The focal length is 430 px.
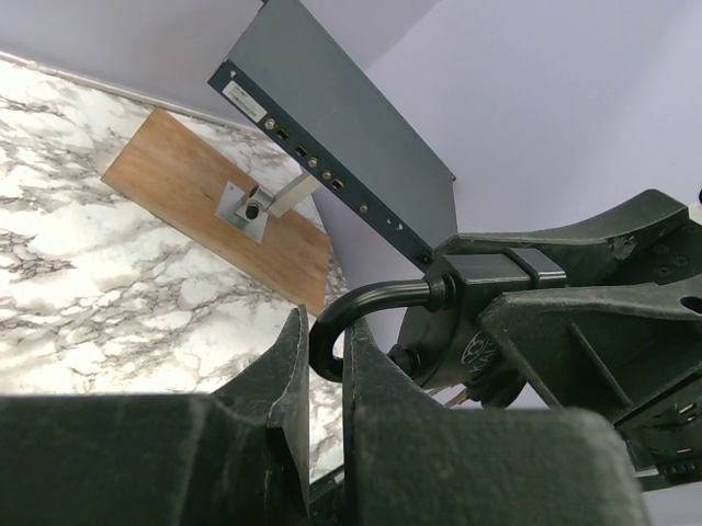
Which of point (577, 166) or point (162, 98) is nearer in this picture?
point (577, 166)

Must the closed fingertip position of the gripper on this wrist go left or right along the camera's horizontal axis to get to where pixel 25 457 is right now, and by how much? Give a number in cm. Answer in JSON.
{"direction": "left", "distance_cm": 1.8}

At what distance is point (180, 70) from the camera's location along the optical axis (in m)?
0.758

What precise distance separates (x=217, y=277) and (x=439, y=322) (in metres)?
0.614

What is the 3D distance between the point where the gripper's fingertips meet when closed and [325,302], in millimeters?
726

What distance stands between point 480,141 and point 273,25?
0.454 m

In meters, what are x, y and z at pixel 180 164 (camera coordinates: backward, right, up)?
(-0.745, -0.302, 0.180)

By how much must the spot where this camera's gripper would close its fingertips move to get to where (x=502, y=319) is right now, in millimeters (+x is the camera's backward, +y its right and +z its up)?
(14, 53, 3)

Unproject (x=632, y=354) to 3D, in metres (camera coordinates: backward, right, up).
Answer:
(-0.164, 0.107, -0.033)

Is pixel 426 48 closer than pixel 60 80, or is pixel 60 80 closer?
pixel 60 80

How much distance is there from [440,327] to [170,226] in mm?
630

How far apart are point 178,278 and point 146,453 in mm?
668

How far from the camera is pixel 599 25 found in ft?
2.338

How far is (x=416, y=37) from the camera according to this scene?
0.901 meters

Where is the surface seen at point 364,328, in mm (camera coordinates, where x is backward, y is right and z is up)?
(-125, 3, -17)

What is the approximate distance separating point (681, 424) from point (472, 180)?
68.3 cm

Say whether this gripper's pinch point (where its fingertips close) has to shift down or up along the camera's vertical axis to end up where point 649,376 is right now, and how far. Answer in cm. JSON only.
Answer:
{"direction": "down", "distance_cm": 2.2}

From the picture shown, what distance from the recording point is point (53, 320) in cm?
49.6

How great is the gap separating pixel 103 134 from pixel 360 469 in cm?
78.4

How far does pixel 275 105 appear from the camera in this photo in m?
0.482

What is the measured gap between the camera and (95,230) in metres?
0.587

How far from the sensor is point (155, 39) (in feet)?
2.250

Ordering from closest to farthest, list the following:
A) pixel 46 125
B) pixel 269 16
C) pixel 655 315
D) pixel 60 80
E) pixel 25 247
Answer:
pixel 655 315 < pixel 25 247 < pixel 269 16 < pixel 46 125 < pixel 60 80

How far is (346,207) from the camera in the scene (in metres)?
1.023

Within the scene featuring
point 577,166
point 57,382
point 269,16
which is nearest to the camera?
point 57,382

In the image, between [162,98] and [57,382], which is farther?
[162,98]

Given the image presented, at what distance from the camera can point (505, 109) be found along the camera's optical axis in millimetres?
804
